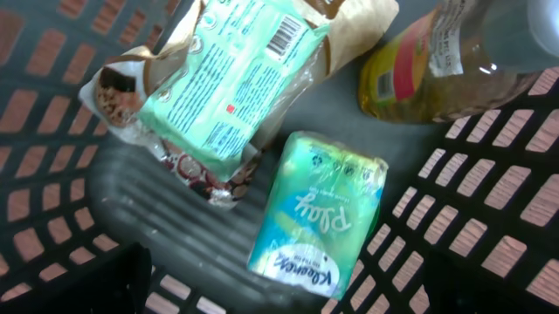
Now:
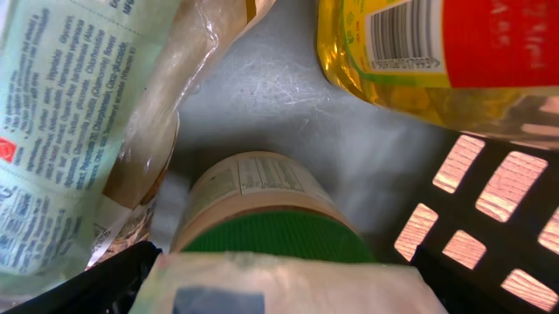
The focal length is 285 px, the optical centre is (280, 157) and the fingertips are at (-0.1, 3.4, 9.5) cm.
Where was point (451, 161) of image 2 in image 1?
[427, 164]
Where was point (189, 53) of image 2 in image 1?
[300, 84]
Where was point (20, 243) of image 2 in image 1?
[225, 145]
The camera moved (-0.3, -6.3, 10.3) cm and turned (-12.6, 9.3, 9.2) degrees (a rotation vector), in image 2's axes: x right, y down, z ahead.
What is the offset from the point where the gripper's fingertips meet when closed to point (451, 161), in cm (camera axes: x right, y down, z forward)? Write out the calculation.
Match in image 1: (427, 164)
Lens distortion: small
Corrected for the turn = (427, 164) rotated by (12.6, -9.3, -9.2) degrees = (370, 83)
Disparity in x = 370 - 451 = -81 px
Pixels from centre = 370 - 280 = 90 px
Depth = (focal length * move right - pixels from centre * move ahead) / disparity = (285 * (-0.3) - 90 * 10.3) / (-81) = (-85.5 - 927) / (-81) = -1012.5 / (-81) = 12.5 cm
Right of the camera = (x - centre x) * depth / focal length = (451 - 280) * 12.5 / 285 = 7.5 cm
Down from the camera = (y - centre y) * depth / focal length = (161 - 157) * 12.5 / 285 = 0.2 cm
Offset = (right, down, depth) - fingertips = (7.5, 0.2, 12.5) - (-0.1, 3.4, 9.5) = (7.6, -3.2, 3.0) cm
Between the fingers? no
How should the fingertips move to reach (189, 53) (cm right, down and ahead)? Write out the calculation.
Match in image 1: (300, 84)
Lens distortion: small
Corrected for the turn = (300, 84) rotated by (12.6, -9.3, -9.2) degrees = (235, 13)
Disparity in x = 235 - 189 = 46 px
Pixels from centre = 235 - 280 = -45 px
Depth = (focal length * move right - pixels from centre * move ahead) / disparity = (285 * (-0.3) - (-45) * 10.3) / 46 = (-85.5 - (-463.5)) / 46 = 378 / 46 = 8.2 cm
Right of the camera = (x - centre x) * depth / focal length = (189 - 280) * 8.2 / 285 = -2.6 cm
Down from the camera = (y - centre y) * depth / focal length = (53 - 157) * 8.2 / 285 = -3.0 cm
Offset = (right, down, depth) - fingertips = (-2.6, -3.0, 8.2) - (-0.1, 3.4, 9.5) = (-2.5, -6.4, -1.3) cm
Between the fingers? no
